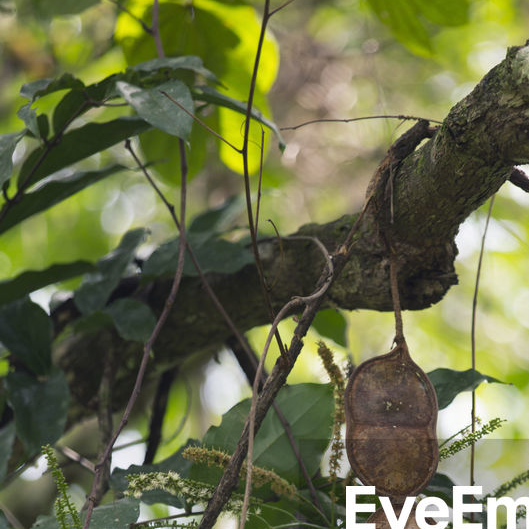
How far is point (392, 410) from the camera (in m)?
3.799
